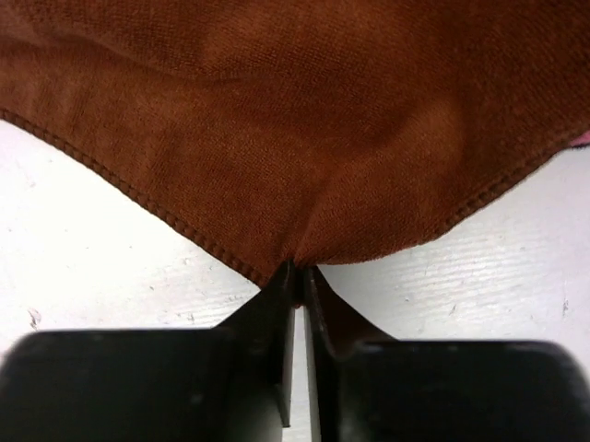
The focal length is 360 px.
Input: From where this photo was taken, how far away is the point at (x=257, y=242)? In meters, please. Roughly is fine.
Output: 0.15 m or so.
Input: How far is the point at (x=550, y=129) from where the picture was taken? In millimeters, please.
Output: It's 108 mm away.
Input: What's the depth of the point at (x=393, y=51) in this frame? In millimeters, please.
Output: It's about 117 mm away.
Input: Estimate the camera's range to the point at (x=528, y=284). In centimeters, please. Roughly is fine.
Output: It's 14 cm away.
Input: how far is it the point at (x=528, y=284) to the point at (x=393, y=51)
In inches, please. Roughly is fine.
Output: approx 4 in
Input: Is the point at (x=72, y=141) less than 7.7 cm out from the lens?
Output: no
